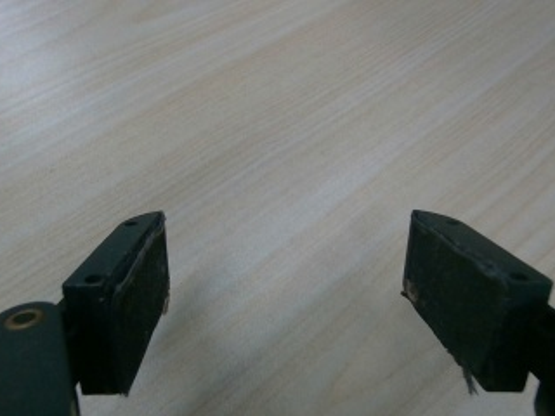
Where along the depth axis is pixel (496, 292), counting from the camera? Looks like 6.9 cm.
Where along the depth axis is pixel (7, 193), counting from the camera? Looks like 12.4 cm.
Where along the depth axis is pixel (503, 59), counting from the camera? Looks like 17.5 cm.
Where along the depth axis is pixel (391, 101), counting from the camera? Looks like 16.0 cm.
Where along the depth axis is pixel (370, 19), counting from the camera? Looks like 18.5 cm.
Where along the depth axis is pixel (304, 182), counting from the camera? Looks like 13.7 cm.
